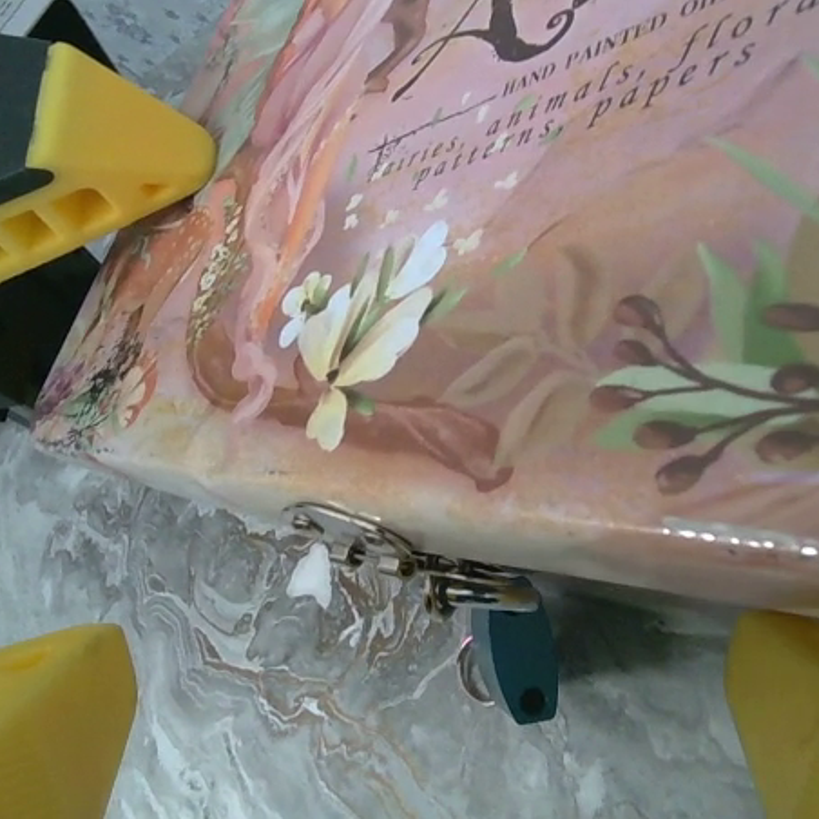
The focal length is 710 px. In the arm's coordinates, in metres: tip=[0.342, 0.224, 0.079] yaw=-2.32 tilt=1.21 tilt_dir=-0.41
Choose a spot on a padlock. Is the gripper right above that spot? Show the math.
Padlock: pixel (513, 656)
Spot straight below the gripper: (652, 722)
Gap right in the picture ≈ -0.008 m
Gap up in the picture ≈ 0.007 m
Picture right, in the arm's axes = (cos(yaw), sin(yaw)) = (cos(-2.32), sin(-2.32)) = (-0.681, -0.732)
Picture up, in the arm's axes = (-sin(yaw), cos(yaw)) = (0.732, -0.681)
Move = gap right × picture right + gap up × picture up = -0.008 × (-0.681, -0.732) + 0.007 × (0.732, -0.681) = (0.011, 0.001) m
New position = tip + move = (0.342, 0.224) + (0.011, 0.001) = (0.353, 0.225) m
Distance to move = √(0.011² + 0.001²) = 0.011 m
Lined up (within 0.02 m)? 0.011 < 0.02, so yes
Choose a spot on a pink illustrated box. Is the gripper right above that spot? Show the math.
Pink illustrated box: pixel (600, 221)
Spot straight below the gripper: (652, 722)
Gap right in the picture ≈ 0.046 m, ignoring height (the point only appears left of the landing spot because of the viewpoint)
Gap up in the picture ≈ 0.027 m
Picture right, in the arm's axes = (cos(yaw), sin(yaw)) = (cos(-2.32), sin(-2.32)) = (-0.681, -0.732)
Picture up, in the arm's axes = (-sin(yaw), cos(yaw)) = (0.732, -0.681)
Move = gap right × picture right + gap up × picture up = 0.046 × (-0.681, -0.732) + 0.027 × (0.732, -0.681) = (-0.012, -0.052) m
New position = tip + move = (0.342, 0.224) + (-0.012, -0.052) = (0.330, 0.172) m
Distance to move = √((-0.012)² + (-0.052)²) = 0.053 m
Lined up (within 0.02 m)? 0.053 ≥ 0.02, so no
